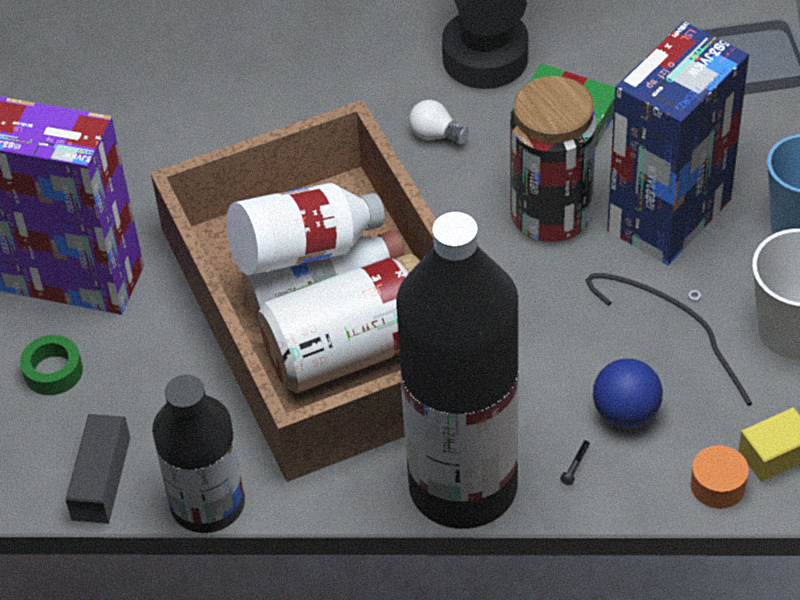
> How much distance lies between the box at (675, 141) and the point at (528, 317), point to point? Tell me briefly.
Roughly 0.20 m.
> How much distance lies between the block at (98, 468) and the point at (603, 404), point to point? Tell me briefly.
Roughly 0.41 m.
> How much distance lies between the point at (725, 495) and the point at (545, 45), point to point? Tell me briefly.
Roughly 0.54 m.
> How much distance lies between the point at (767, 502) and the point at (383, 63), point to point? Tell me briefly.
Roughly 0.59 m.
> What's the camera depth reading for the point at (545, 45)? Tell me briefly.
1.96 m or so.
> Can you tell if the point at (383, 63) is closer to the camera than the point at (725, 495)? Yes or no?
no
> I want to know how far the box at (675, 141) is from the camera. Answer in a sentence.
Its depth is about 1.67 m.
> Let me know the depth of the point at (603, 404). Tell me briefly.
1.65 m or so.
